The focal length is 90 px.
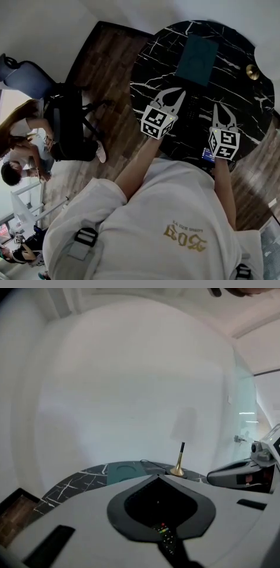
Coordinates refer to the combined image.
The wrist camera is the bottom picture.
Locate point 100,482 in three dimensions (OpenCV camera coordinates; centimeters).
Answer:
(-17.7, 22.8, 33.8)

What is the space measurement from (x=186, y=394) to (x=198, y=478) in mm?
618

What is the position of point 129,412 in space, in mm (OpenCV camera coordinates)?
(-69, -99, 592)

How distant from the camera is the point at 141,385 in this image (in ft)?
1.912

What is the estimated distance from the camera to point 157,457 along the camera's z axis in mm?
638

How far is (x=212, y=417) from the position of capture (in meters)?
0.668

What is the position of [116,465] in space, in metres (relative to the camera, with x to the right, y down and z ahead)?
(-0.107, 0.165, 0.381)

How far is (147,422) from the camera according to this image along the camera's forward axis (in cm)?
61.0

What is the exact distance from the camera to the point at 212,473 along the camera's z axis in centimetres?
12.9

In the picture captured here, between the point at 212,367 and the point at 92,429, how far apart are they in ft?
3.966

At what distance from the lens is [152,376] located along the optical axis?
22.99 inches

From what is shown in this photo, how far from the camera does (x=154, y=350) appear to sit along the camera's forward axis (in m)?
0.563

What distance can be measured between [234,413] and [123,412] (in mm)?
1246

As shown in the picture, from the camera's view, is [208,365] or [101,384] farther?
[208,365]

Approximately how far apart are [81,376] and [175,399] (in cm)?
68.9

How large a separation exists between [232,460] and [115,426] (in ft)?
4.716

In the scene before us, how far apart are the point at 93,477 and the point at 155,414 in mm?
515

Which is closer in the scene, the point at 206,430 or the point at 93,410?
the point at 93,410

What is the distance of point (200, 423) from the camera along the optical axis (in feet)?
2.161

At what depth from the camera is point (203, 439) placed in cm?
67.6
